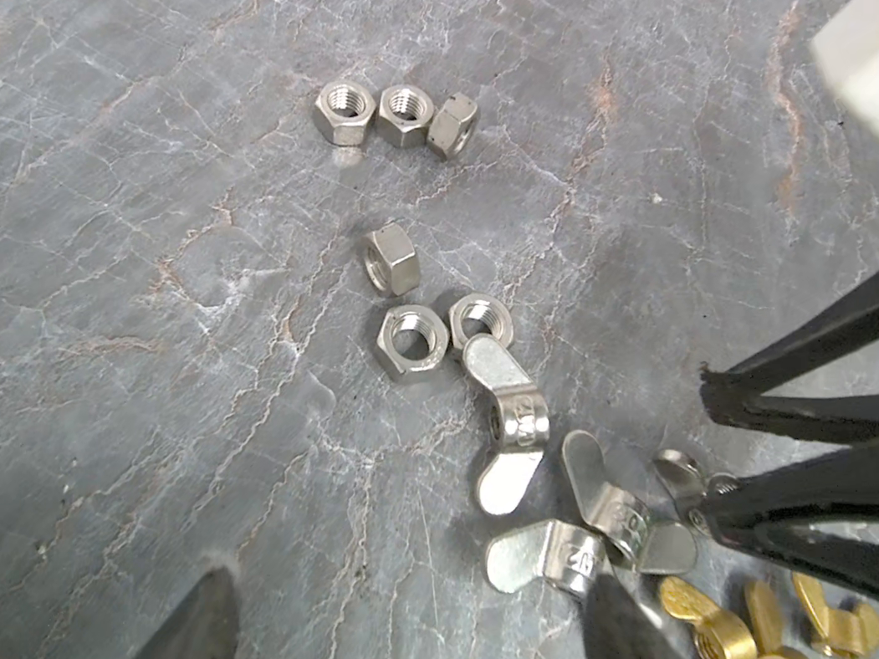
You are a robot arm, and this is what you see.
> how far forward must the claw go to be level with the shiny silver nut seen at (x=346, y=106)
184 mm or so.
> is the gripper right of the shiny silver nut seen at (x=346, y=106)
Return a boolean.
True
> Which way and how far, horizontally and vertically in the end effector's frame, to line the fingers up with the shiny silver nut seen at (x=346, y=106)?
It's 26 mm to the left and 40 mm up.
